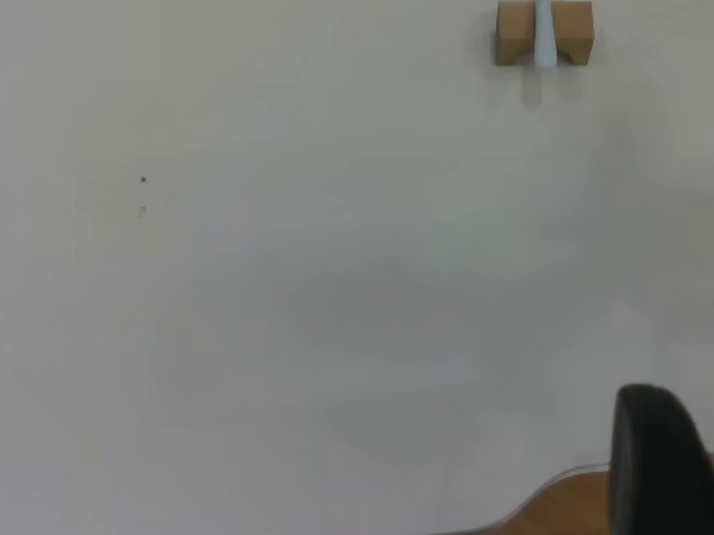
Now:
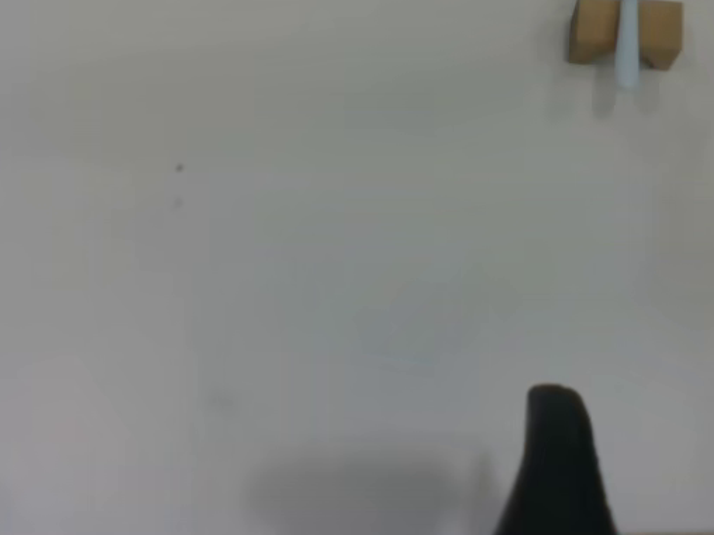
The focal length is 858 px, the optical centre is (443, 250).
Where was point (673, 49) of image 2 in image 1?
[588, 39]
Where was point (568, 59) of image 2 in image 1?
[496, 62]
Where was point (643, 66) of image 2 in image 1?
[562, 58]
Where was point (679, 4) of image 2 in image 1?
[588, 3]
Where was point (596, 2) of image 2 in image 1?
[514, 7]
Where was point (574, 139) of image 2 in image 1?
[507, 125]
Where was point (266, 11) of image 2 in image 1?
[221, 43]
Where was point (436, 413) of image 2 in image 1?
[398, 372]
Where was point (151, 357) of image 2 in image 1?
[120, 345]
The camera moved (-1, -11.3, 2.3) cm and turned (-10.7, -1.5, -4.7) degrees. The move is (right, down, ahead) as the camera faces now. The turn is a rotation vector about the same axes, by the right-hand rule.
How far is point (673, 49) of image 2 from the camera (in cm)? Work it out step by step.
Same point in image 1: (588, 39)
Lens distortion: small
Corrected for the turn = (588, 39) rotated by (10.7, 1.5, 4.7) degrees = (647, -128)
Disparity in y = -128 - 49 = -177 px
Pixels from centre = -128 - 250 = -378 px
Depth = (focal length * move down - pixels from centre * move ahead) / disparity = (858 * (-11.3) - (-378) * 2.3) / (-177) = (-9695.4 - (-869.4)) / (-177) = -8826 / (-177) = 49.9 cm
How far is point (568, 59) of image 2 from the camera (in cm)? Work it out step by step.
Same point in image 1: (496, 62)
Lens distortion: small
Corrected for the turn = (496, 62) rotated by (10.7, 1.5, 4.7) degrees = (546, -109)
Disparity in y = -109 - 59 = -168 px
Pixels from centre = -109 - 250 = -359 px
Depth = (focal length * move down - pixels from centre * move ahead) / disparity = (858 * (-11.3) - (-359) * 2.3) / (-168) = (-9695.4 - (-825.7)) / (-168) = -8869.7 / (-168) = 52.8 cm
